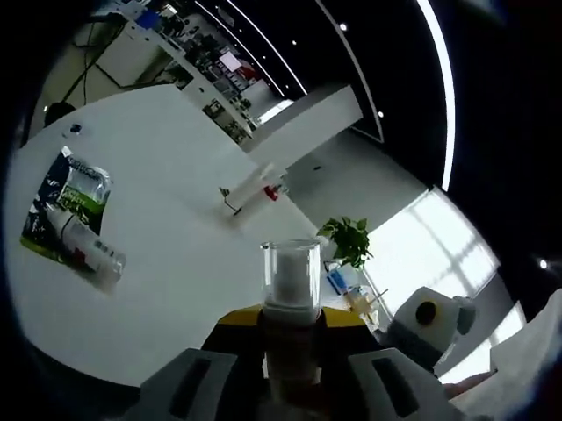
From where the picture was taken, the white table at (167,210) is about 0.27 metres away.
Checking the spot at (270,132) against the spot at (211,113), the one with less depth is the spot at (270,132).
The spot at (405,289) appears at a camera distance of 2.03 metres.
Seen from the camera, the spot at (357,174) lies at a depth of 3.14 metres.
Measured from the camera, the farther of the spot at (146,182) and the spot at (395,283) is the spot at (395,283).
The straight-line distance between the white table at (167,210) and the spot at (357,174) is 3.32 metres.
